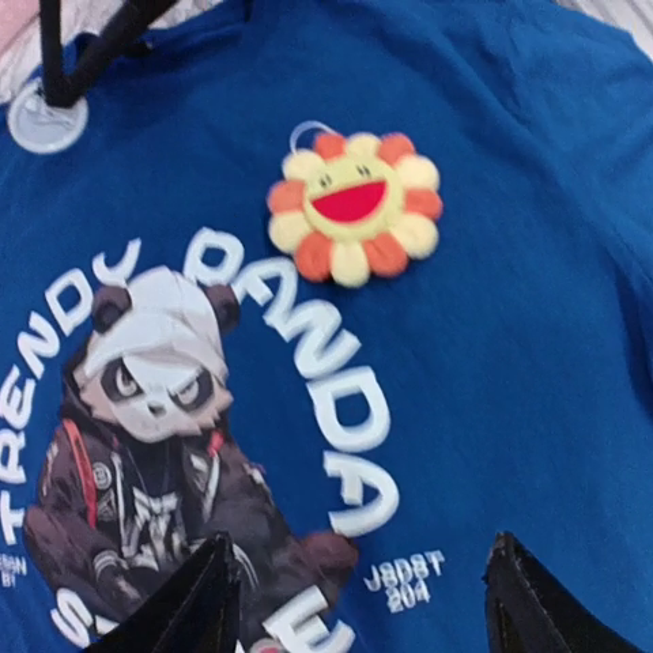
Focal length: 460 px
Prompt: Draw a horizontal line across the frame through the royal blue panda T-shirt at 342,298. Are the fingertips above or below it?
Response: below

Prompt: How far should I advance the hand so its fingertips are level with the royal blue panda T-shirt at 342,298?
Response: 11.0cm

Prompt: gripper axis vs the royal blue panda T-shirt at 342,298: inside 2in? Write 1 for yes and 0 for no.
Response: 1

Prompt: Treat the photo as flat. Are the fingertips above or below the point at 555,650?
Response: above

